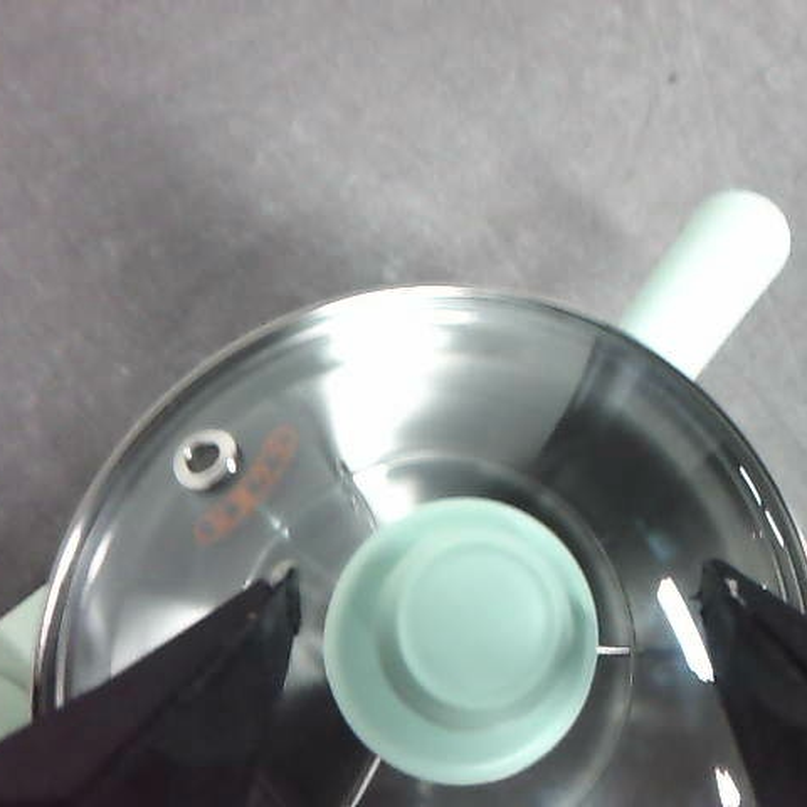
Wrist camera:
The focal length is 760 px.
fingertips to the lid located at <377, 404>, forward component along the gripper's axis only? Something like 6.4 centimetres.
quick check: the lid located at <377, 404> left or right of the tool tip Pretty sure it's left.
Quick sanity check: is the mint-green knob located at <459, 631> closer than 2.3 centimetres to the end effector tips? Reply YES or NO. YES
